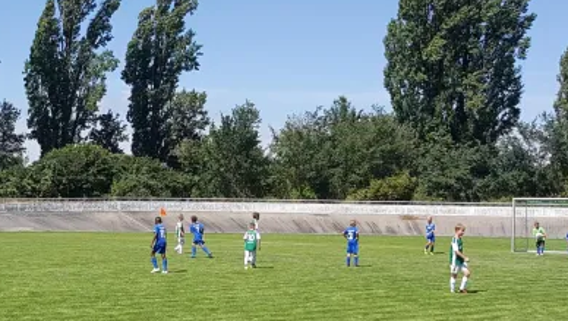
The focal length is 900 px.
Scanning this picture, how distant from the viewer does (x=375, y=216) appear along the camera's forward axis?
225ft

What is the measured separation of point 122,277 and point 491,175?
5606 cm

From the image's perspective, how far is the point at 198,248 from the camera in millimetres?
42478

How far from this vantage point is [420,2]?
75.4 meters

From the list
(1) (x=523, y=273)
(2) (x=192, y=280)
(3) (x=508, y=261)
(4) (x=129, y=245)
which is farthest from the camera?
(4) (x=129, y=245)

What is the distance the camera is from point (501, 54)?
75653 millimetres

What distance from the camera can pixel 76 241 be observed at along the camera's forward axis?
47.7 m

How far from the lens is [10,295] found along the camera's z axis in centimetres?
2024

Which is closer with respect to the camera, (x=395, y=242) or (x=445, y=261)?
(x=445, y=261)

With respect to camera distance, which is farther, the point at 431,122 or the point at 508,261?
the point at 431,122

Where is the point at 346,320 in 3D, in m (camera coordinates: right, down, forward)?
(1.18, 3.03, 17.06)

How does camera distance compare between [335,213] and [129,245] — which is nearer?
[129,245]

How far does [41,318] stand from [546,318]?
967cm

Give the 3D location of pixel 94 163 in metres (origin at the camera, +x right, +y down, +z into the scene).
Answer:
(-16.60, 0.26, 79.26)

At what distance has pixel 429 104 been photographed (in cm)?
7714

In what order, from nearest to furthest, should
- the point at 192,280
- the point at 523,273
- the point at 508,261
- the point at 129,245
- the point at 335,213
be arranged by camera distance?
the point at 192,280, the point at 523,273, the point at 508,261, the point at 129,245, the point at 335,213

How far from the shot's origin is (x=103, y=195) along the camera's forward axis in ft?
255

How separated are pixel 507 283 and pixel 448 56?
169ft

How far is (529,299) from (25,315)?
11.5 meters

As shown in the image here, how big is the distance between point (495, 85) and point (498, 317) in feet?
197

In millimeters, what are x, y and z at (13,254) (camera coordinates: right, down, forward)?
(-10549, 3660, 35220)

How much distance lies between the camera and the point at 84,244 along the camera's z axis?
44458 millimetres

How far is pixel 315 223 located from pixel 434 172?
14.2 m
